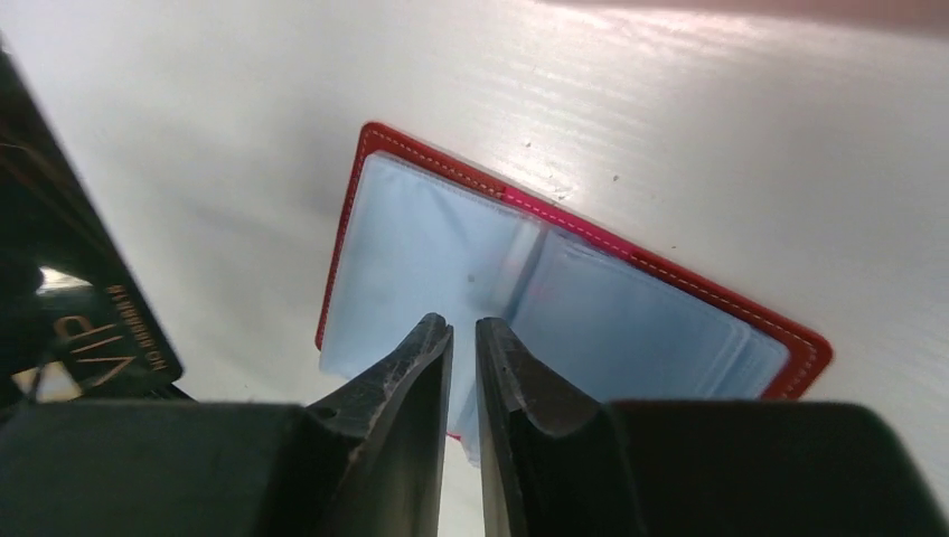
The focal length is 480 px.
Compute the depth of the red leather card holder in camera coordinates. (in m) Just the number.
0.131
